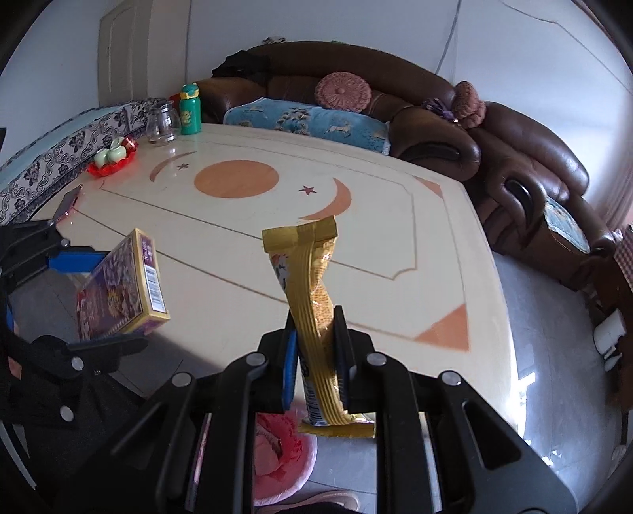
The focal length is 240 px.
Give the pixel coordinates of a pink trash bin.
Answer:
[277,463]

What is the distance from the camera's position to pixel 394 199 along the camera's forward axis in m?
0.563

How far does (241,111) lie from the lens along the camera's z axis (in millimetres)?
1195

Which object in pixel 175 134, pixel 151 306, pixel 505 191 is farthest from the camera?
pixel 505 191

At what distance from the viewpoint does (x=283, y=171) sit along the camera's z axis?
0.587 metres

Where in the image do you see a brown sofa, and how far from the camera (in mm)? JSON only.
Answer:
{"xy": [435, 131], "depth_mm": 965}

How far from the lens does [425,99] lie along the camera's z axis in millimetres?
1274

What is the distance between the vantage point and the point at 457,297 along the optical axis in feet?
1.203

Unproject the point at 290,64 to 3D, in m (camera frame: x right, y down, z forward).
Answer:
(-0.197, -1.416, 1.396)

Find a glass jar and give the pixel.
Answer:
(160, 123)

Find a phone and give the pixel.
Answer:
(69, 202)

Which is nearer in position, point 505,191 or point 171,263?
point 171,263

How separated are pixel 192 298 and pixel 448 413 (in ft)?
1.078

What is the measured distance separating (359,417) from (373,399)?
0.044m

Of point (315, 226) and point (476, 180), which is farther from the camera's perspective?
point (476, 180)

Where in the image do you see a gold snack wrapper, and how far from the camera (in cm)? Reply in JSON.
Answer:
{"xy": [313, 301], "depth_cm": 10.1}

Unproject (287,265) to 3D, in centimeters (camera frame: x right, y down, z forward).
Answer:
(-1.4, 0.5, 11.1)

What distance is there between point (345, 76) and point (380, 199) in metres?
1.284

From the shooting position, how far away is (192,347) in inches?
10.05

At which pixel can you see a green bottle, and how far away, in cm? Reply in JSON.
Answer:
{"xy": [190, 105], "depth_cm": 66.9}

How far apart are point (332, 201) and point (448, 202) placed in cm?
35.0

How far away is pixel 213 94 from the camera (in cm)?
115.7

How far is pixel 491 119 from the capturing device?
1.224m
